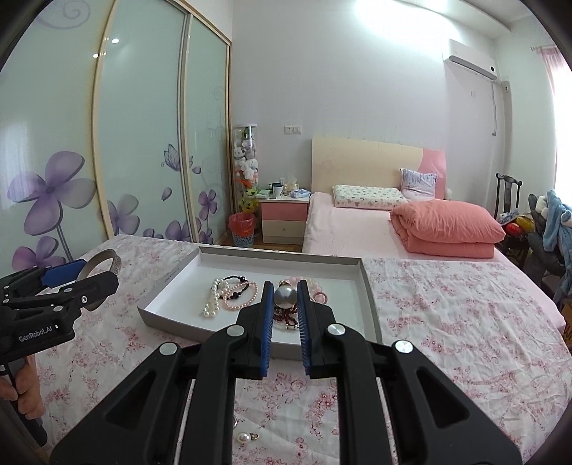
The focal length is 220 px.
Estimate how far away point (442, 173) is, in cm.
183.7
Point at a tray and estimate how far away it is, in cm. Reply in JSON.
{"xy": [365, 286], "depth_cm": 32.5}
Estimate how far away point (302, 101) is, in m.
1.924
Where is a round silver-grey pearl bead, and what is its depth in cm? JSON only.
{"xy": [285, 297], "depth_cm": 11.8}
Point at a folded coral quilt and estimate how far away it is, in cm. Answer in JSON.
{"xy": [447, 229], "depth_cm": 93.2}
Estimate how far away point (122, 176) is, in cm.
91.2
